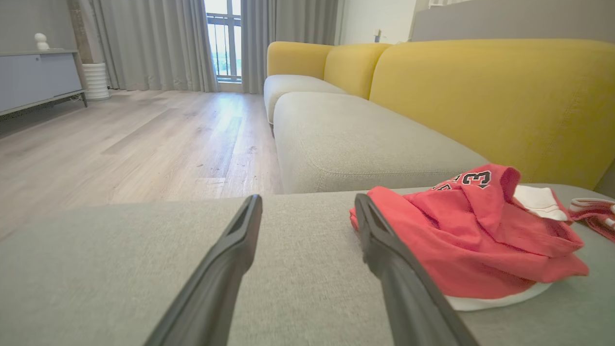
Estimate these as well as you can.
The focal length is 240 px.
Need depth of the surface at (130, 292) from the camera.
7.7 inches

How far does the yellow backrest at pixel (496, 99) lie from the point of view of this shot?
28.2 inches

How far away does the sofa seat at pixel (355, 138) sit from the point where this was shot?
26.7 inches

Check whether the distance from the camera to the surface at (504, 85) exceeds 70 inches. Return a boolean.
false

